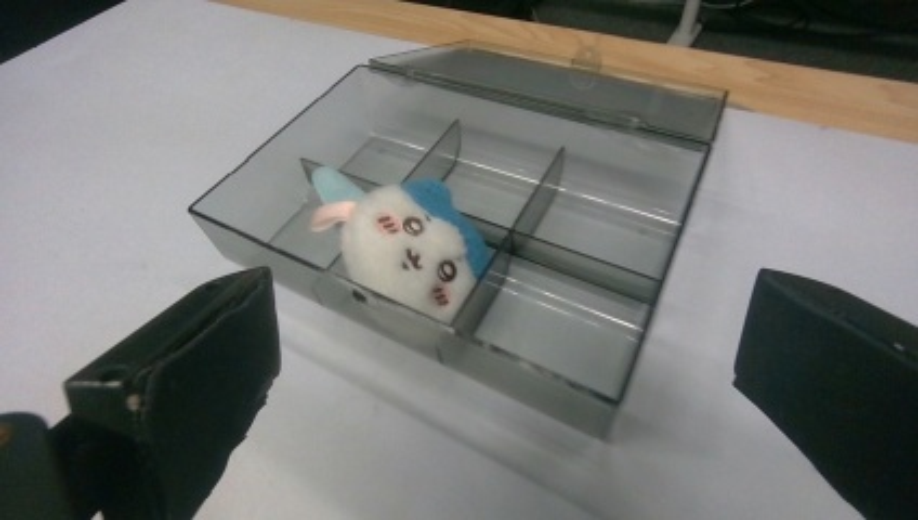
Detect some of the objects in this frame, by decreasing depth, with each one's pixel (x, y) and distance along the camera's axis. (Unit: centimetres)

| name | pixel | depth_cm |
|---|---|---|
| clear gray plastic box | [581, 185] | 23.8 |
| white blue plush toy | [408, 243] | 17.7 |

